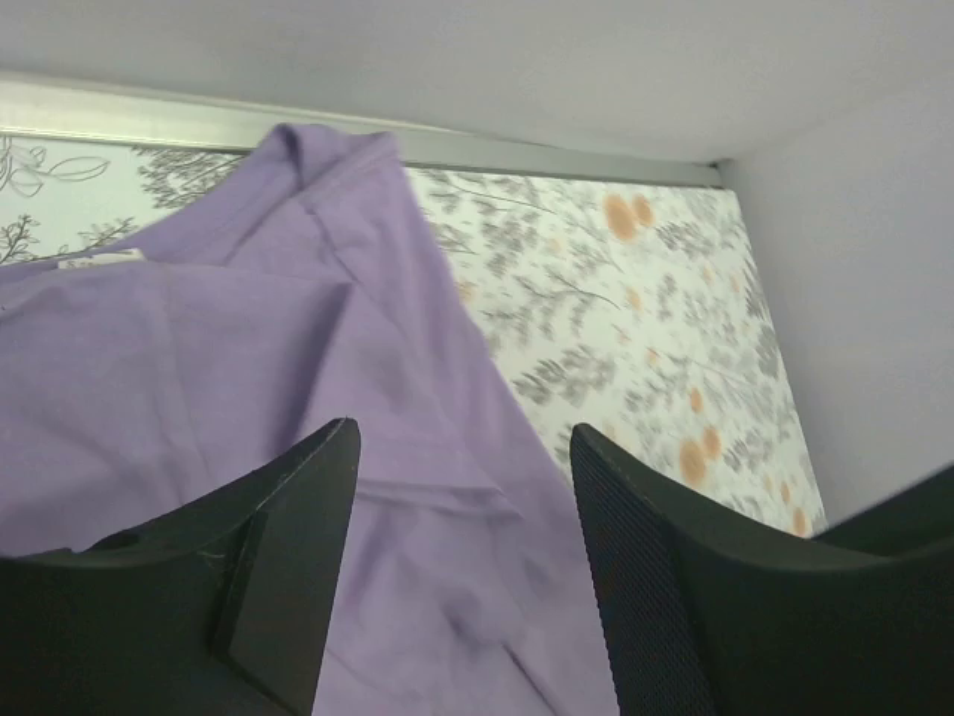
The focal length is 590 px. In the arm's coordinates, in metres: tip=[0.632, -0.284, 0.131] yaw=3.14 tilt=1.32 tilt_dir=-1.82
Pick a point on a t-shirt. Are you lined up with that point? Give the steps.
T-shirt: at (289, 305)
Spot straight below the gripper: (270, 477)
Gap right in the picture ≈ -0.002 m
Gap up in the picture ≈ 0.070 m
Picture right, in the arm's axes = (cos(yaw), sin(yaw)) = (cos(3.14), sin(3.14)) = (-1.000, 0.002)
Picture up, in the arm's axes = (-sin(yaw), cos(yaw)) = (-0.002, -1.000)
Move = gap right × picture right + gap up × picture up = -0.002 × (-1.000, 0.002) + 0.070 × (-0.002, -1.000) = (0.002, -0.070) m
Target = tip + move = (0.632, -0.284) + (0.002, -0.070) = (0.634, -0.354) m
Distance to move = √(0.002² + (-0.070)²) = 0.070 m
Lined up (within 0.02 m)? 0.070 ≥ 0.02, so no
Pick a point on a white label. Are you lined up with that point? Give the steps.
White label: at (130, 254)
Spot straight below the gripper: (270, 477)
Gap right in the picture ≈ -0.063 m
Gap up in the picture ≈ 0.070 m
Picture right, in the arm's axes = (cos(yaw), sin(yaw)) = (cos(3.14), sin(3.14)) = (-1.000, 0.002)
Picture up, in the arm's axes = (-sin(yaw), cos(yaw)) = (-0.002, -1.000)
Move = gap right × picture right + gap up × picture up = -0.063 × (-1.000, 0.002) + 0.070 × (-0.002, -1.000) = (0.063, -0.070) m
Target = tip + move = (0.632, -0.284) + (0.063, -0.070) = (0.695, -0.354) m
Distance to move = √(0.063² + (-0.070)²) = 0.094 m
Lined up (within 0.02 m)? 0.094 ≥ 0.02, so no
